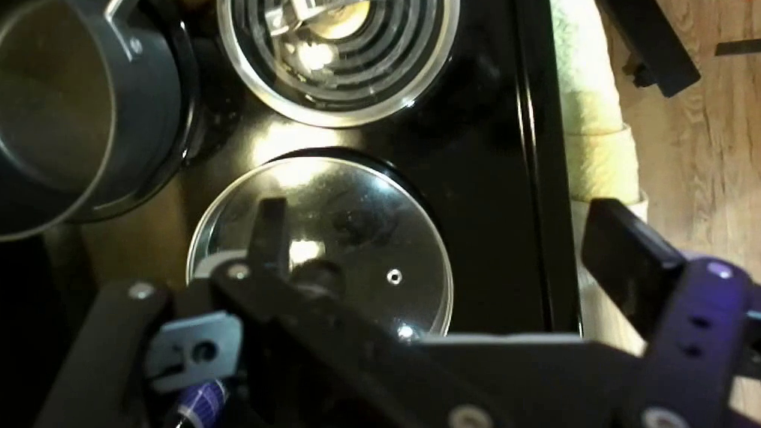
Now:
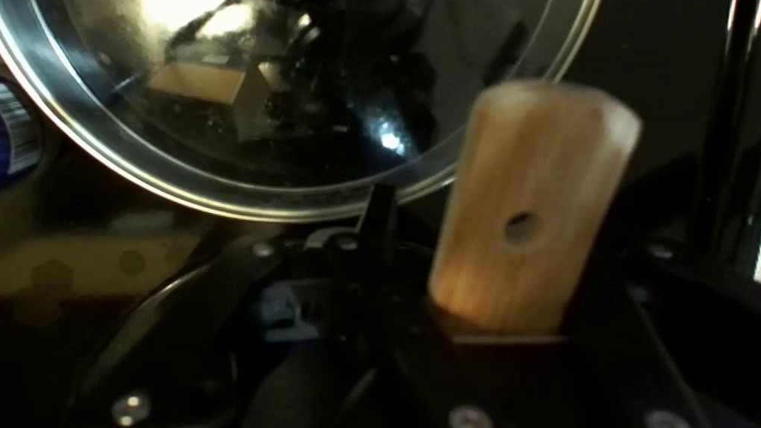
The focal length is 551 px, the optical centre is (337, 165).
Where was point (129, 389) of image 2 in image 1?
on the gripper
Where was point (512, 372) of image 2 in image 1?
on the gripper
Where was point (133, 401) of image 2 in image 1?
on the gripper
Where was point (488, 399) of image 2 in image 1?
on the gripper
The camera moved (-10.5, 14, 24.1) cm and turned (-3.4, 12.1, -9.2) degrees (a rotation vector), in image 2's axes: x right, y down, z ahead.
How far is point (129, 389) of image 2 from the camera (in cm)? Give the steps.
In image 1: it moves with the camera, so can't triangulate
Depth ≈ 8.3 cm
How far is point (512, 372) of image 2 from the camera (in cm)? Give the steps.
In image 1: it moves with the camera, so can't triangulate
Depth ≈ 8.9 cm
